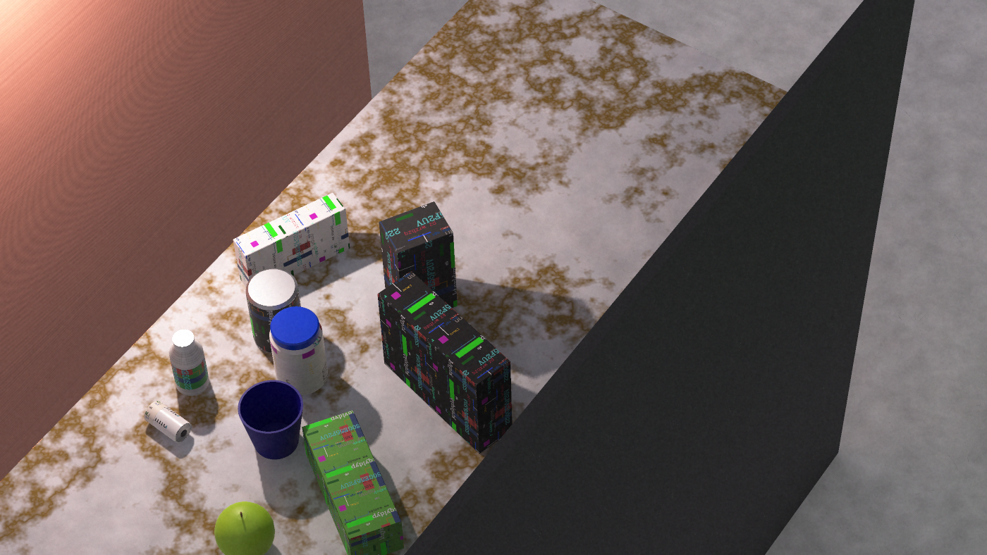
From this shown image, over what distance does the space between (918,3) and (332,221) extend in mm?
2018

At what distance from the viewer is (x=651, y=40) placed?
12.106ft

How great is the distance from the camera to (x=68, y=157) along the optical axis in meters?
3.583

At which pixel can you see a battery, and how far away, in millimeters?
(168,421), 3209 millimeters

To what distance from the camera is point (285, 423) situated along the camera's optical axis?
10.618 ft

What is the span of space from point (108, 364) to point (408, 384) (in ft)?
2.908

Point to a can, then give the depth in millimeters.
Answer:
(269, 301), 3238 millimeters

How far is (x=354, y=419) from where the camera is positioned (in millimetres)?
3161

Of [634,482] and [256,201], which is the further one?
[256,201]

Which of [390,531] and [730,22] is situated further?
[730,22]

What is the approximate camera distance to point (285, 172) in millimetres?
4204

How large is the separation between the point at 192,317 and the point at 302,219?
0.704 ft

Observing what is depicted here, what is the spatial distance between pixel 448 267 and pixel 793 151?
51.6cm

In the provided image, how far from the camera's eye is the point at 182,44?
3715mm

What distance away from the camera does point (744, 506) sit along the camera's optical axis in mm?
3821

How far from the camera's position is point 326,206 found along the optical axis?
336.7 centimetres

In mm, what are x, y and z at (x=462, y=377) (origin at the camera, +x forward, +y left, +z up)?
(3096, 41, -134)

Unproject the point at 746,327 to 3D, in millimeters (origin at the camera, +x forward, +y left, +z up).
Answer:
(3350, -366, -72)

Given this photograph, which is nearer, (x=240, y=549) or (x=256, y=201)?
(x=240, y=549)
